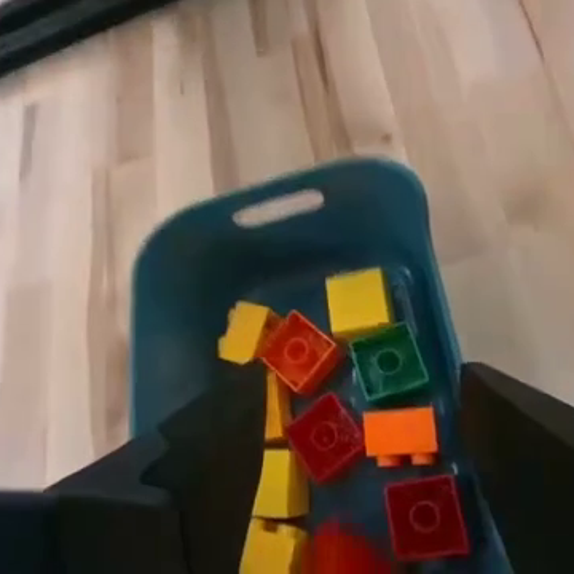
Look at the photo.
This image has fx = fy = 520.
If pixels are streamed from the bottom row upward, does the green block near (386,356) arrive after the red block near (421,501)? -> yes
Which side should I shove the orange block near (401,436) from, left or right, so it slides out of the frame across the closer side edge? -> left
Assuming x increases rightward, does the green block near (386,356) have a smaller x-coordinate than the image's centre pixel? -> no
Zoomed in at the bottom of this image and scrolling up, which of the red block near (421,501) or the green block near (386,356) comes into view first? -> the red block
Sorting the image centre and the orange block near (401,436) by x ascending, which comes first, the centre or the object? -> the centre
